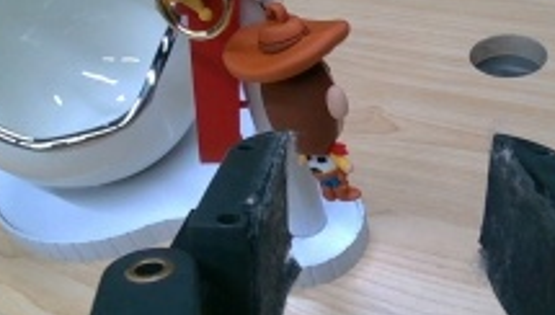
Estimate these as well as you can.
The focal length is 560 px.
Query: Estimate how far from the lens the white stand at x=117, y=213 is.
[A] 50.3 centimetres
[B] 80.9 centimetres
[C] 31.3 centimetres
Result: [C]
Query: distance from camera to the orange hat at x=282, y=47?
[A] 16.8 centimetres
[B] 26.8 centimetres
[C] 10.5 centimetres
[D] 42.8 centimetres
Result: [A]
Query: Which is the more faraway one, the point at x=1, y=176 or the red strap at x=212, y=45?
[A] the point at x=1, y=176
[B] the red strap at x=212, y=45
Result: [A]
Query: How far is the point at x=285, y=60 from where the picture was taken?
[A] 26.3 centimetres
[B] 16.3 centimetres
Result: [B]
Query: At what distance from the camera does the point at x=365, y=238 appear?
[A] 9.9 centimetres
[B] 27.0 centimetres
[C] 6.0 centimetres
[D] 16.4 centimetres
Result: [B]
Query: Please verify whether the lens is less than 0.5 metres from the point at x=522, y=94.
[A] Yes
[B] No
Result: [A]
